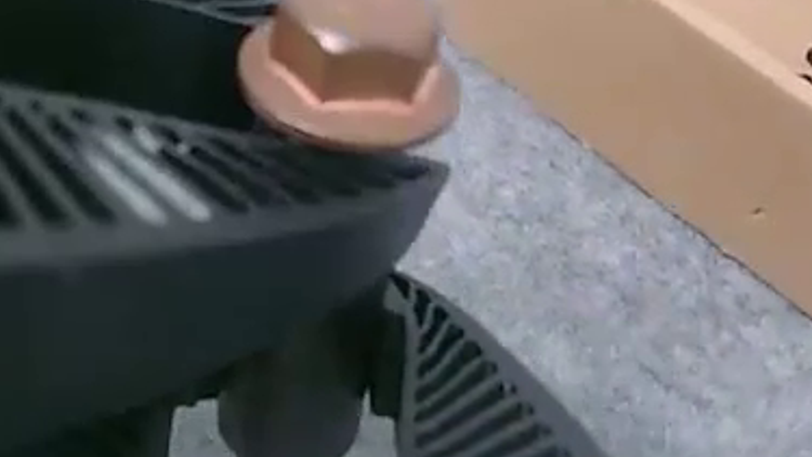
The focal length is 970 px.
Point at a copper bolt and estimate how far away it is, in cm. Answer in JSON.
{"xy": [347, 72], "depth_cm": 8.6}
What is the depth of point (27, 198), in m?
0.073
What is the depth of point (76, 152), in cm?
7.9
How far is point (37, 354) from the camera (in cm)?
6.8
